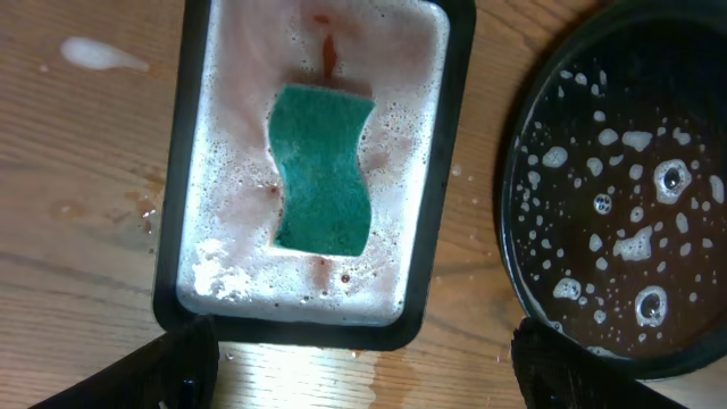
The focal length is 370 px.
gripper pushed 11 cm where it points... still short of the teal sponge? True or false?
True
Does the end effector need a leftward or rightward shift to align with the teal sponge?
left
